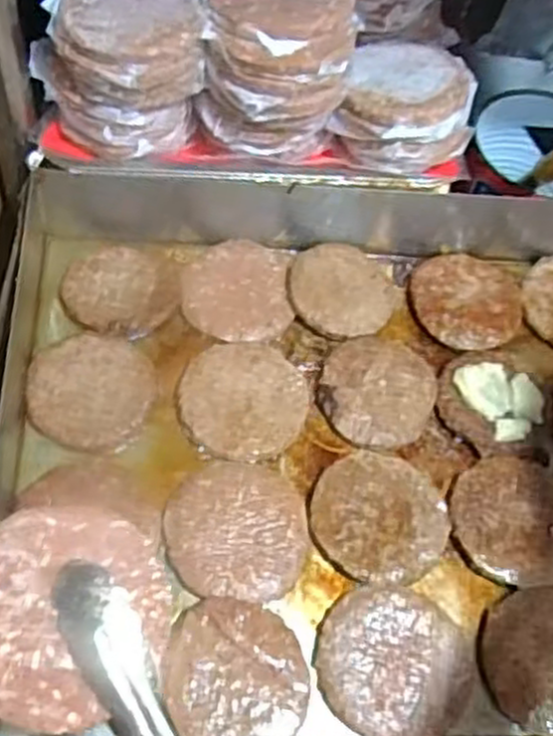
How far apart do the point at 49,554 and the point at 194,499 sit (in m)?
0.17

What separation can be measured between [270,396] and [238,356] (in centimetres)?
4.2

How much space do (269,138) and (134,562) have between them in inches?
13.86

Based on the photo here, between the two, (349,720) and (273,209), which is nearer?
(349,720)

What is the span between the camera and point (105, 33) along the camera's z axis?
1.750 feet

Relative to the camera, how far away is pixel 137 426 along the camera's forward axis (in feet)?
1.88

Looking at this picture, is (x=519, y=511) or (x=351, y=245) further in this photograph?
(x=351, y=245)

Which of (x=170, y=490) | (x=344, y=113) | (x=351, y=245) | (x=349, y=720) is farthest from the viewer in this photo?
(x=351, y=245)

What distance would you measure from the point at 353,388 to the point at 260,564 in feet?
0.53

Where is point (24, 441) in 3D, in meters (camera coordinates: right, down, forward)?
(-0.185, 0.054, 0.560)

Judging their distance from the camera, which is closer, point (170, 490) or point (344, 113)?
point (170, 490)

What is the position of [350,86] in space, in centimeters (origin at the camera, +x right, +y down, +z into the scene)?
(5.6, -21.5, 60.4)

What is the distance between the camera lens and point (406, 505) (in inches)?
22.33

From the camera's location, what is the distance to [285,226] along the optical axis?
2.216 feet

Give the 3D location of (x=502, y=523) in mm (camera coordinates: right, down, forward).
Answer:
(164, 113, 566)

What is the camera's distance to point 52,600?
1.225 feet

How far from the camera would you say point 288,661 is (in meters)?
0.50

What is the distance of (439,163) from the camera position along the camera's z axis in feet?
2.07

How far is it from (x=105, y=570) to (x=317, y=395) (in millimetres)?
266

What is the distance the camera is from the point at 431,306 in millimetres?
662

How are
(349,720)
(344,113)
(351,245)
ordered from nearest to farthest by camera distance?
(349,720), (344,113), (351,245)

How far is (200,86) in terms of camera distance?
1.894ft

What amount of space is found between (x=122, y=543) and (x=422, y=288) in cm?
38.4
